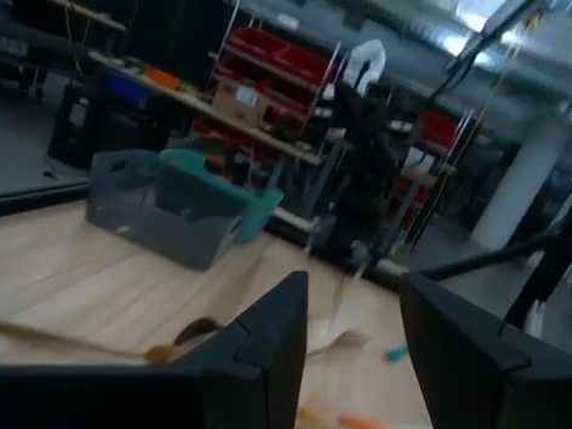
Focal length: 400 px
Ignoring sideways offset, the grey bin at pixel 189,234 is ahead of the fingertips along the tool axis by 36.1 centimetres.
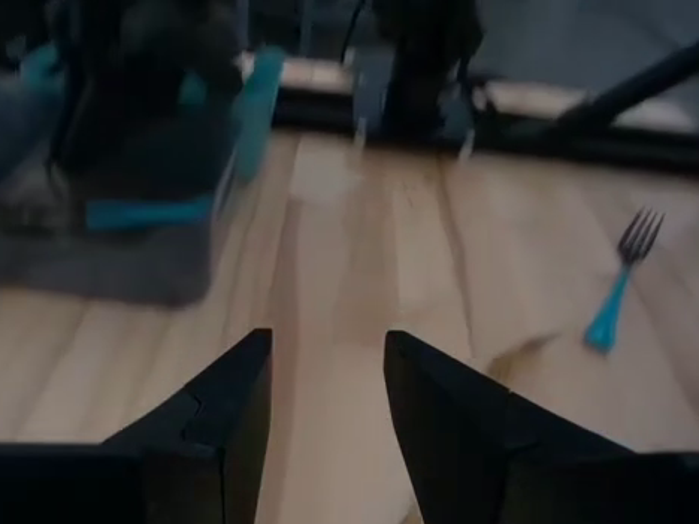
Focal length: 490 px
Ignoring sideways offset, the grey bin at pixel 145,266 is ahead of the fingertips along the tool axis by 16.9 centimetres.
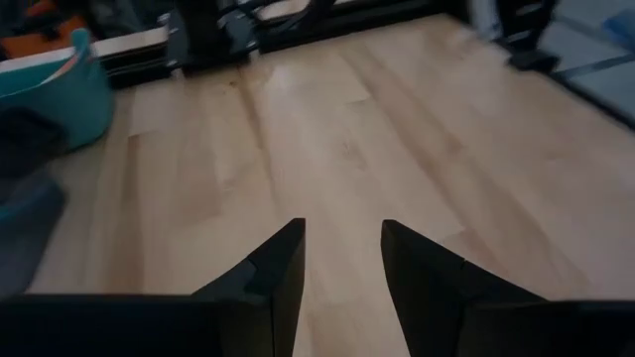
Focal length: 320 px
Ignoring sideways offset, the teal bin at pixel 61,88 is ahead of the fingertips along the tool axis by 22.1 centimetres.
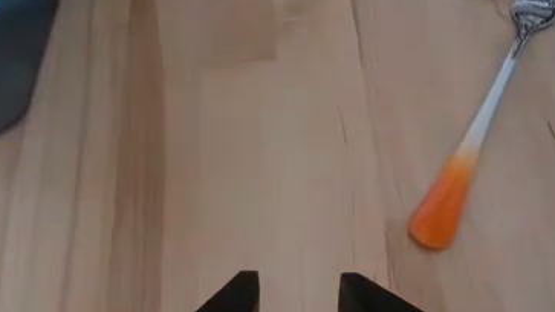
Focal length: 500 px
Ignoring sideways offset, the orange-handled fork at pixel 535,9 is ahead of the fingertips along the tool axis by 19.7 centimetres.
